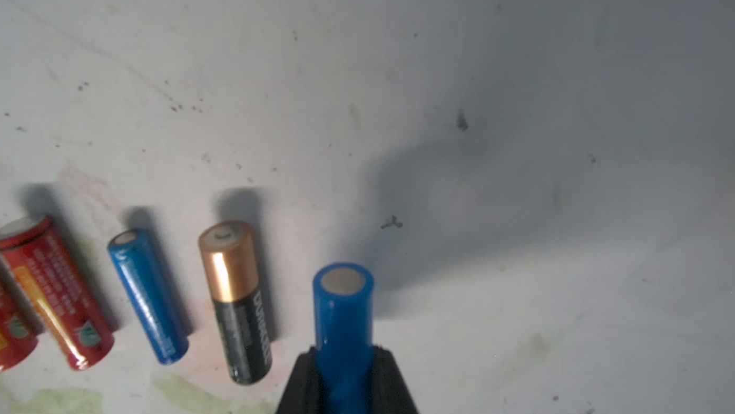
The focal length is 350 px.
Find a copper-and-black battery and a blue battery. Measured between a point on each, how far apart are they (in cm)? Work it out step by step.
Copper-and-black battery: at (224, 242), depth ≈ 9.4 cm
Blue battery: at (133, 255), depth ≈ 10.0 cm
Difference across the image ≈ 2.8 cm
Depth difference = 10.0 − 9.4 = 0.6 cm
Straight-line distance = √(difference across the image² + depth difference²) = √(2.8² + 0.6²) = 2.9 cm
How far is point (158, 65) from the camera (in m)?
0.088
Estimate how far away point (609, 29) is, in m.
0.078
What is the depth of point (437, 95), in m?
0.086
